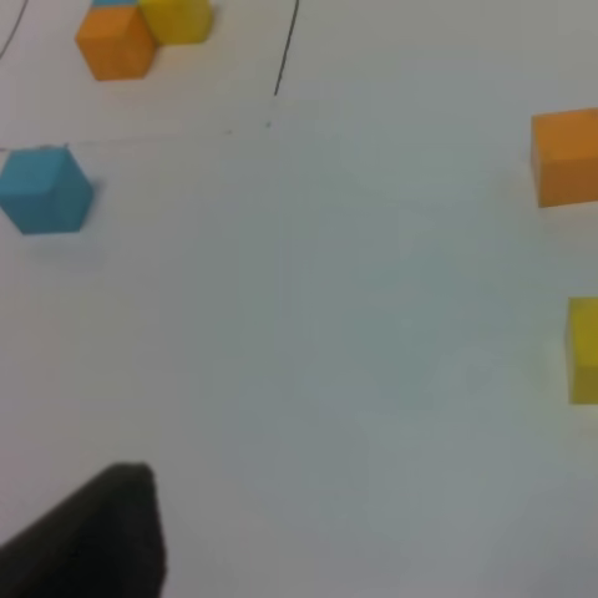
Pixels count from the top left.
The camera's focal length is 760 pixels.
Q1. the blue block at x=45, y=189 less than 0.8m from the end effector fingertips
A1. yes

Q2. Can you tell me the distance from the gripper's fingers to the orange block at x=571, y=158, in m?
A2. 0.330

